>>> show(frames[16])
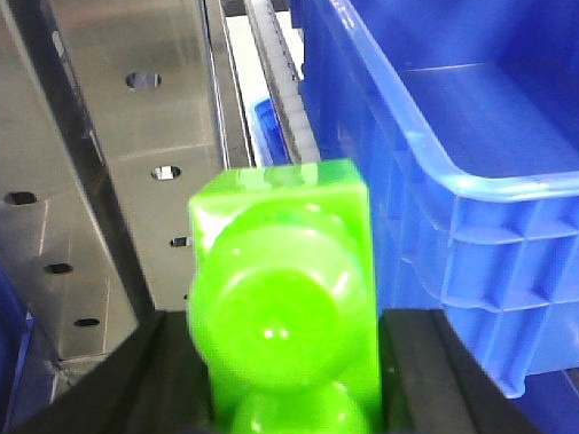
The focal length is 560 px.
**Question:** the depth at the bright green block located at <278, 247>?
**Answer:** About 8.5 cm.

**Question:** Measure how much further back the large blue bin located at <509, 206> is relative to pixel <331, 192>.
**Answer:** About 15.1 cm.

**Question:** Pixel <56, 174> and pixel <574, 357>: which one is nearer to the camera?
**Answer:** Pixel <56, 174>.

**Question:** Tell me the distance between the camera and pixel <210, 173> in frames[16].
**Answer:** About 25.0 cm.

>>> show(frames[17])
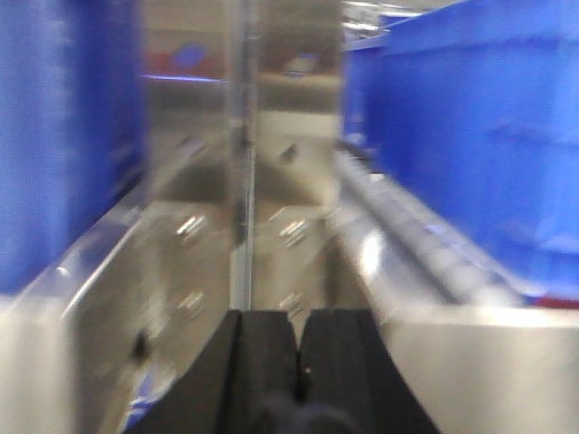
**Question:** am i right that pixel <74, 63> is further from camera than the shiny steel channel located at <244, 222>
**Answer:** No.

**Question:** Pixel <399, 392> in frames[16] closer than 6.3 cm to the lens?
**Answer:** No.

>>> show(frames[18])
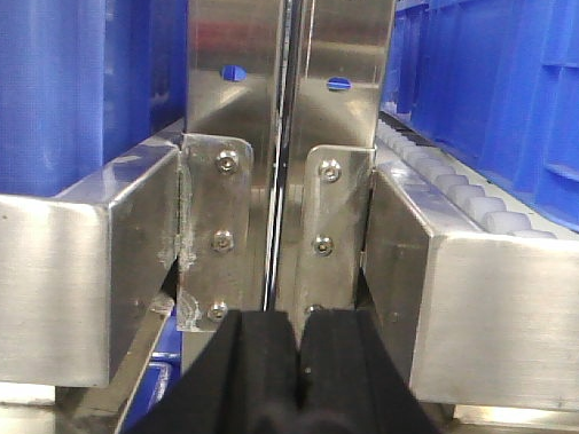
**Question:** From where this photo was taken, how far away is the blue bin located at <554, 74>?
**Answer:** About 30.1 cm.

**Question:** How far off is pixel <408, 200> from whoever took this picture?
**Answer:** About 26.6 cm.

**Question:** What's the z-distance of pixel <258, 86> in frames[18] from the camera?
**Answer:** About 29.7 cm.

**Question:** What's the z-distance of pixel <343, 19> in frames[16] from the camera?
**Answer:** About 35.8 cm.

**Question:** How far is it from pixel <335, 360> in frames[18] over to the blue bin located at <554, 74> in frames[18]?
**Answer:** About 26.5 cm.

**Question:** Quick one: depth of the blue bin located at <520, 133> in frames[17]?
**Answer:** About 29.9 cm.

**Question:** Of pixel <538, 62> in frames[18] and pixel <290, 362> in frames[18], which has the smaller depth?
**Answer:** Pixel <290, 362> in frames[18].

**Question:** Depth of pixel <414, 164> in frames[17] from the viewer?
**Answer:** About 50.3 cm.

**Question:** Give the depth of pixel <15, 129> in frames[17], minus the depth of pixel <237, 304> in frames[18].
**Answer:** -11.1 cm.

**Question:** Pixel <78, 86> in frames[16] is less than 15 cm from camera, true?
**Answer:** No.

